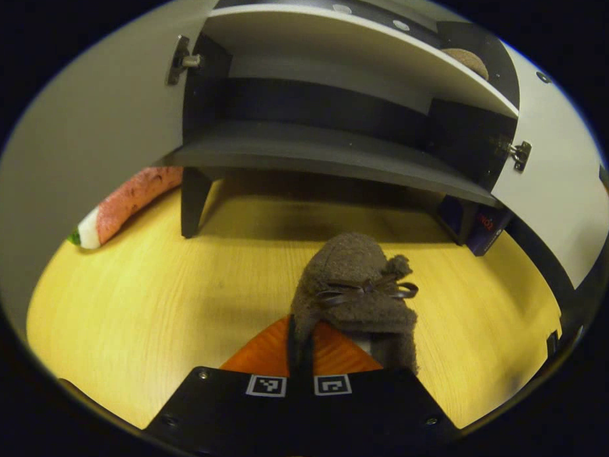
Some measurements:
What's the distance between the spot at column 364, row 304 and the spot at column 285, row 134? I need it in cm. Answer in a sentence.
Measured in 3D, the distance from the spot at column 364, row 304 to the spot at column 285, row 134 is 23.7 cm.
Estimate the camera's range to the spot at column 145, row 266. I need it in cm. Answer in a sentence.
The distance from the camera to the spot at column 145, row 266 is 18.1 cm.
Distance of the shoe cabinet at column 332, row 156 from camera < 40 cm? Yes or no?
yes
